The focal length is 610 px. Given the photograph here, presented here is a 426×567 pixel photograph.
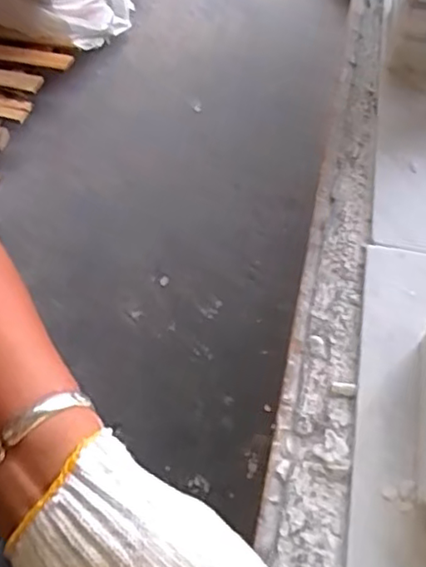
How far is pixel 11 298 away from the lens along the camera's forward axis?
32.3 cm

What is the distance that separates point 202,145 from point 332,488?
1365 mm

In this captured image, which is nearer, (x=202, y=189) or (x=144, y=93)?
(x=202, y=189)

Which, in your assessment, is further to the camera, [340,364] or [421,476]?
[340,364]

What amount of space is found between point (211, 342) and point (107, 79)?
901 millimetres

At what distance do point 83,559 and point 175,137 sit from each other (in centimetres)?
148.3

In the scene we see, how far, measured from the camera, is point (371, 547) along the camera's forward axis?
1.140 ft

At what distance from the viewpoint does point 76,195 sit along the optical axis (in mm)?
1507

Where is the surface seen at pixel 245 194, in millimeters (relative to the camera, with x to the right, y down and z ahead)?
(84, -237, 1561)

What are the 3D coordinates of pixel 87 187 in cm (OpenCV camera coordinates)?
(-31.8, -24.8, 152.2)

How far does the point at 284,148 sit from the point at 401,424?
128.2 cm

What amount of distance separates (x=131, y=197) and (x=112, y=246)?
0.156m

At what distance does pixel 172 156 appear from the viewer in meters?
1.620

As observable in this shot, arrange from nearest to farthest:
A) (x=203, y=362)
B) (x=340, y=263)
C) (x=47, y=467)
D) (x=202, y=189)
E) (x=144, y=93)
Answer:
(x=47, y=467), (x=340, y=263), (x=203, y=362), (x=202, y=189), (x=144, y=93)

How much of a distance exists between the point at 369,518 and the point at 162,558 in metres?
0.150

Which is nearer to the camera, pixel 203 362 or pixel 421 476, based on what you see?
pixel 421 476

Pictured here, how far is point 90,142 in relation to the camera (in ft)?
5.411

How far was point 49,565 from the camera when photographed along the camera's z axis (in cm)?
25.6

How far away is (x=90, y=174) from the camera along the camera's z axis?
5.084 feet

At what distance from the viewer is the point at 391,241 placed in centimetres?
44.8

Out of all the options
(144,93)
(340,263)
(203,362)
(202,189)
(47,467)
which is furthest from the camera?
(144,93)

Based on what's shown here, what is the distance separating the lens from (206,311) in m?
1.360

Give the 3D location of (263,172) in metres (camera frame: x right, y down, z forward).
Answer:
(0.133, -0.296, 1.571)
